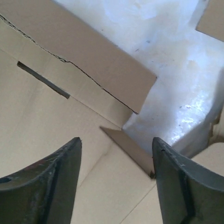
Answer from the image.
Prompt: Would moving the gripper 3 cm in its pointing direction leave it still before the paper box located at (9, 112)?
Response: Yes.

Prompt: Tell me which way, left or right, the TCP should go for the paper box located at (9, 112).
Response: Left.

